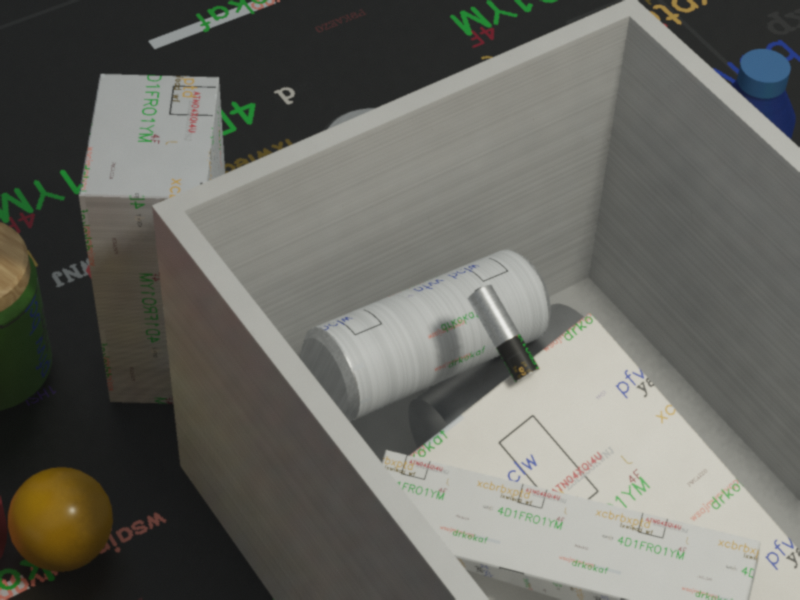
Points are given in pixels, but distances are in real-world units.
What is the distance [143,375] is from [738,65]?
49.9 centimetres

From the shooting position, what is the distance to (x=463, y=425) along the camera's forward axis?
36.87 inches

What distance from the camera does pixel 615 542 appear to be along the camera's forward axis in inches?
34.84

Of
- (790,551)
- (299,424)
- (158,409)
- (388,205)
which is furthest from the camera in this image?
(158,409)

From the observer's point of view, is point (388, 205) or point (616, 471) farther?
point (388, 205)

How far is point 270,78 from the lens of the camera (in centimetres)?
130.0

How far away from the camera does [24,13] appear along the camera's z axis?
1.338m

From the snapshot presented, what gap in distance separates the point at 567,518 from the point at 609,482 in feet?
0.163

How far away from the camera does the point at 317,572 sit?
934 mm

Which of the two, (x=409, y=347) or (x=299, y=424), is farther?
(x=409, y=347)

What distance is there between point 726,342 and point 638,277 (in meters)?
0.081

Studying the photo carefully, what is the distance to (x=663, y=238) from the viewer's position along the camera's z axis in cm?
108.5

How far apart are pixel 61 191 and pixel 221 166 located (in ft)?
0.637

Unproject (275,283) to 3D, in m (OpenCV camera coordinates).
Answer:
(-0.067, -0.009, 0.998)

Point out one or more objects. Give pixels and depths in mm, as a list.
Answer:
- can [421, 334]: 978 mm
- ball [60, 519]: 997 mm

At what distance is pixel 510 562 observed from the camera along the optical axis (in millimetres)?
889

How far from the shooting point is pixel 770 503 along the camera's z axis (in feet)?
3.524

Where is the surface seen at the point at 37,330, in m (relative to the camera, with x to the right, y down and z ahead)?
(-0.210, 0.018, 1.082)
